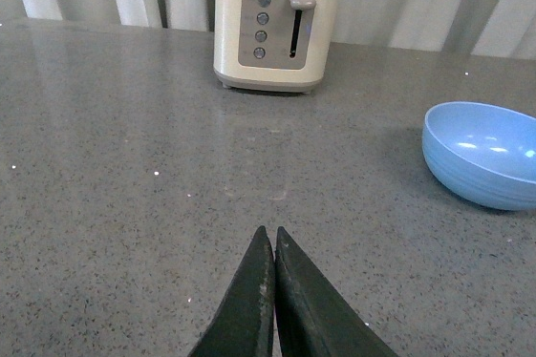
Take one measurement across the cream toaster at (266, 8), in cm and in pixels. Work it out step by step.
Actual span ≈ 14.4 cm
Opposite edges: (215, 5), (334, 12)
Apparent span = √((334 - 215)² + (12 - 5)²) = 119 px
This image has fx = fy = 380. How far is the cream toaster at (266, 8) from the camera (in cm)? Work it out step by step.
Depth = focal length × actual span / apparent span = 380 × 14.4 / 119 = 46.0 cm
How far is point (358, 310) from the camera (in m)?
0.258
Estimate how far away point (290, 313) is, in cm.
7.7
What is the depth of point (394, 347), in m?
0.237
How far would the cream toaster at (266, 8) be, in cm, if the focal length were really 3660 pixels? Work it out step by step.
Depth = focal length × actual span / apparent span = 3660 × 14.4 / 119 = 442.9 cm
